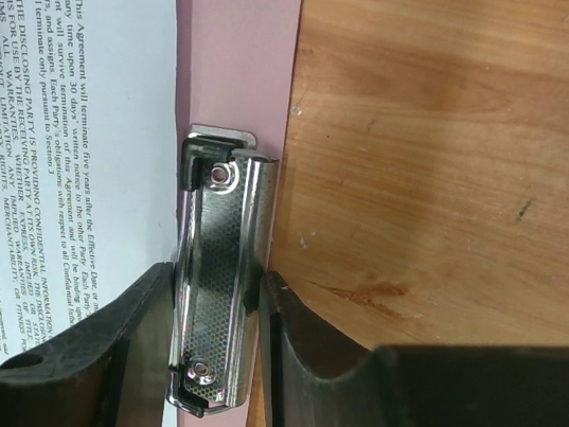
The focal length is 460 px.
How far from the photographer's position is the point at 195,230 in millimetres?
142

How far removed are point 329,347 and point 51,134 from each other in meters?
0.130

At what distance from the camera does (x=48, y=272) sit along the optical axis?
18.2 centimetres

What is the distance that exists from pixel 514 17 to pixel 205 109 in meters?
0.083

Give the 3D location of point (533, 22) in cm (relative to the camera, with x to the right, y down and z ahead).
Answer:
(5.7, -4.3, 11.0)

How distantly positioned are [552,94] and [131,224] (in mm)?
130

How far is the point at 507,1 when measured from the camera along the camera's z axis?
0.110 meters

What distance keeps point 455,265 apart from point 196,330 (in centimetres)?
8.3

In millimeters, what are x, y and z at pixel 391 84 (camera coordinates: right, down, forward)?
(28, -33, 123)

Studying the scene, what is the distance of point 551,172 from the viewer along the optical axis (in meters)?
0.118

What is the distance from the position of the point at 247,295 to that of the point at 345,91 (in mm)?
68

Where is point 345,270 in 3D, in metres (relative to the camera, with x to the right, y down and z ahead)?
(0.020, 0.018, 0.143)

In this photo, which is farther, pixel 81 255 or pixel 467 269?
pixel 81 255

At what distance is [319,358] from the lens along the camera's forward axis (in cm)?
7.6

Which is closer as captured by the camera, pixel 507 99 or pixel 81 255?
pixel 507 99

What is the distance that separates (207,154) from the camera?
0.135 metres

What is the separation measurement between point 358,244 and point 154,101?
0.078 metres

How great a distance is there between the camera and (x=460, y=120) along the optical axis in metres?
0.121

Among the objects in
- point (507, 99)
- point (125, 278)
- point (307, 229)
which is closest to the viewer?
point (507, 99)

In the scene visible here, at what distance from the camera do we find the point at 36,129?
0.161 metres

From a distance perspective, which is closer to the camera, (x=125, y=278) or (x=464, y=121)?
(x=464, y=121)

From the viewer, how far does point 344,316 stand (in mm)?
148

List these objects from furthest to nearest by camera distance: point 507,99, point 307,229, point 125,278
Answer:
point 125,278
point 307,229
point 507,99
